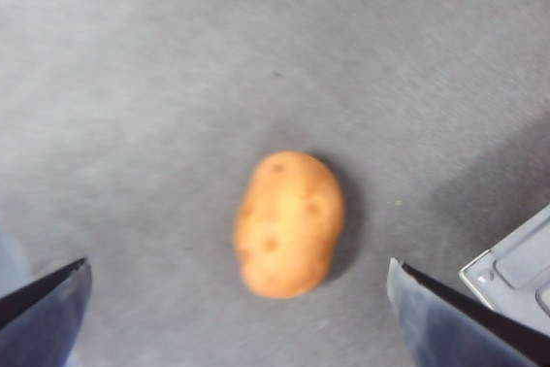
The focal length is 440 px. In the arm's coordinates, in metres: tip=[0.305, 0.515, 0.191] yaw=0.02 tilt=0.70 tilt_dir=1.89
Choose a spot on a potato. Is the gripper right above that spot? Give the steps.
Potato: at (290, 219)
Where the gripper would land: (297, 293)
Error right in the picture ≈ -0.001 m
Error up in the picture ≈ 0.040 m
Picture right, in the arm's axes = (cos(yaw), sin(yaw)) = (cos(0.02), sin(0.02)) = (1.000, 0.020)
Picture up, in the arm's axes = (-sin(yaw), cos(yaw)) = (-0.020, 1.000)
Move = error right × picture right + error up × picture up = -0.001 × (1.000, 0.020) + 0.040 × (-0.020, 1.000) = (-0.002, 0.040) m
Target = tip + move = (0.305, 0.515) + (-0.002, 0.040) = (0.303, 0.555) m
Length of the move = √((-0.002)² + 0.040²) = 0.040 m
Lined up (within 0.02 m)? 0.040 ≥ 0.02, so no
